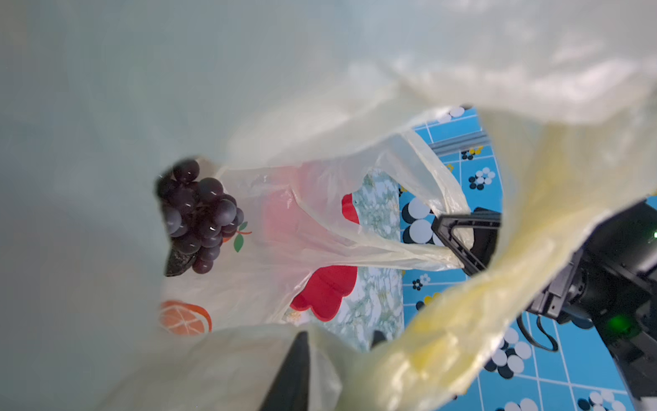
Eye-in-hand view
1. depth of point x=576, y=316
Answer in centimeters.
~28.8 centimeters
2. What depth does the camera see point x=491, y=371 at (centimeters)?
~72.3 centimeters
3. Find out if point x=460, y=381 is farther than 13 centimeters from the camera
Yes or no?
No
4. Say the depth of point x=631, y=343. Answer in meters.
~0.258 meters
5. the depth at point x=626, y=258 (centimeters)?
~25.0 centimeters
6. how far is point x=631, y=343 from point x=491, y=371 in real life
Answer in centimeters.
~55.3 centimeters
